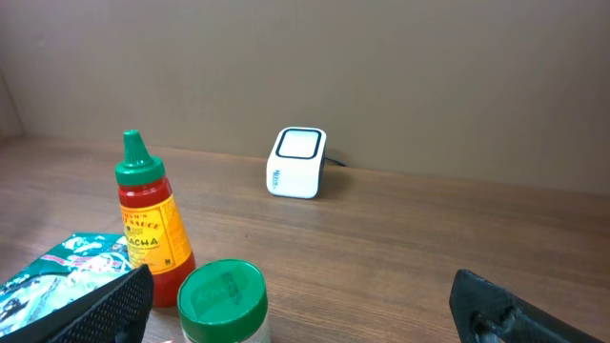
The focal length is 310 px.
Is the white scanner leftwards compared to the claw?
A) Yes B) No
A
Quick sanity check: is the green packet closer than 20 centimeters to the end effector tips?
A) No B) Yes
A
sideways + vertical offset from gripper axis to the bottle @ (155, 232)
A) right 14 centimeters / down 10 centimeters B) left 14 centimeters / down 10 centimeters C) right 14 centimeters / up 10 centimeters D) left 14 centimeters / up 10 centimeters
B
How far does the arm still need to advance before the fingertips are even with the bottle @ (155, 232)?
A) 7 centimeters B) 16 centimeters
B
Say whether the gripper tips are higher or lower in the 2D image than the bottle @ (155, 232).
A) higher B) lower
B
